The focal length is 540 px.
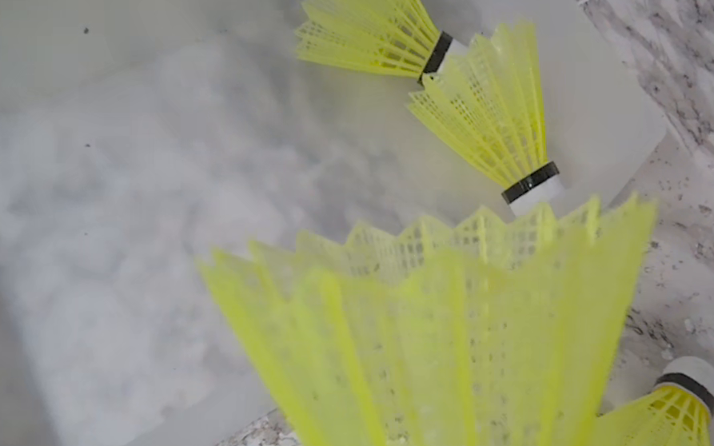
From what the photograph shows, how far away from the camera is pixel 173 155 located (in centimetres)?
26.6

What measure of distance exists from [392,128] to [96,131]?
131mm

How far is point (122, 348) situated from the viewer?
0.234 metres

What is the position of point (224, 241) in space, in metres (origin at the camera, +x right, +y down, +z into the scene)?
(-0.054, 0.009, 0.248)

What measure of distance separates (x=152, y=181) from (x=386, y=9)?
12.4cm

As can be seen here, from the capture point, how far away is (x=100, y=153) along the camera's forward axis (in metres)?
0.268

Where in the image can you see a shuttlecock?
[443,380]

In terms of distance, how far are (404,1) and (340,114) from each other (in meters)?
0.057

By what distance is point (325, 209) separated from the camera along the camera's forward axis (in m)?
0.253

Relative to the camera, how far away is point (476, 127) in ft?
0.737

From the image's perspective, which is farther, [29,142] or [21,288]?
[29,142]

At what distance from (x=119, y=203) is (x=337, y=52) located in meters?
0.112

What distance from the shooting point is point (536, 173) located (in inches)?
8.71

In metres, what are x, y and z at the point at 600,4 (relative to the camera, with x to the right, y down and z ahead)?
(0.140, -0.116, 0.298)

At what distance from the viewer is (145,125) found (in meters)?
0.273

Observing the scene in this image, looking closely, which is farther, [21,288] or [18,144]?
[18,144]

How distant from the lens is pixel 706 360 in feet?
0.708
